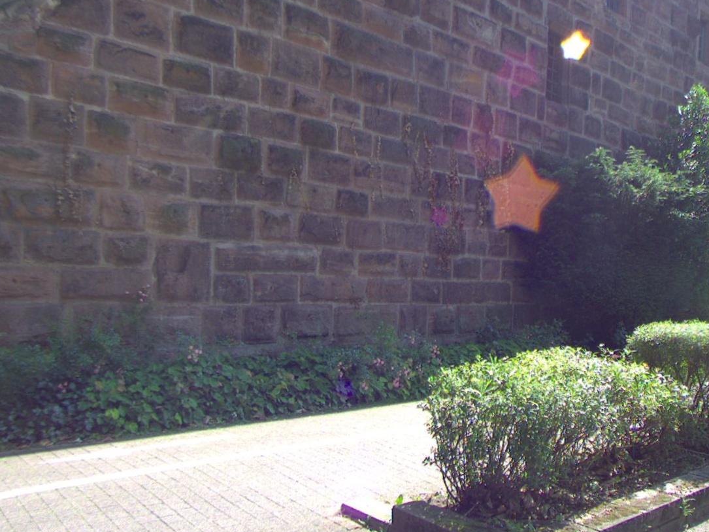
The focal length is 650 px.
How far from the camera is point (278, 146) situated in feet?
26.9

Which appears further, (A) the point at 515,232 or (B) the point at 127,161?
(A) the point at 515,232

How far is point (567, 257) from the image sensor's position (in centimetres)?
1080

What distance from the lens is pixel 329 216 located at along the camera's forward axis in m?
8.71

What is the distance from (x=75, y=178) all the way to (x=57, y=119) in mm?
573

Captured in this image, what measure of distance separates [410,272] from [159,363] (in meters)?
4.23

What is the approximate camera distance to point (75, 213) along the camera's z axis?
22.1 ft

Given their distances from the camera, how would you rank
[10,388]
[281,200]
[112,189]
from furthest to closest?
[281,200]
[112,189]
[10,388]

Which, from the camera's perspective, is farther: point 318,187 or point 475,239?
point 475,239

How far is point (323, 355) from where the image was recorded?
7.66 meters

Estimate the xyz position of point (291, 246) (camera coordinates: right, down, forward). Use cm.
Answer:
(-80, -24, 838)

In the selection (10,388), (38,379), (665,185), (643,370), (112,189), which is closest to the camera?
(643,370)

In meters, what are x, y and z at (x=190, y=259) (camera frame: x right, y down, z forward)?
(-1.85, -0.07, 7.50)

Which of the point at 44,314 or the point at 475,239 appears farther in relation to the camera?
the point at 475,239

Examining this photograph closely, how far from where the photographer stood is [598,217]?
10.3m

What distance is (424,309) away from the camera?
9831 millimetres

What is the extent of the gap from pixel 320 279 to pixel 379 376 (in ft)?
5.86

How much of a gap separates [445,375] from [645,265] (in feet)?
16.3

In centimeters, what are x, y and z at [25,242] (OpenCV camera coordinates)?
(-318, -21, 650)

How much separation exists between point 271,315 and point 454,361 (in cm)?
245

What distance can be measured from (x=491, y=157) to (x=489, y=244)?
1.38 metres

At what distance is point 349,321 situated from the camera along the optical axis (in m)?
8.92

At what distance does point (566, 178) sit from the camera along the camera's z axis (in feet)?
34.1
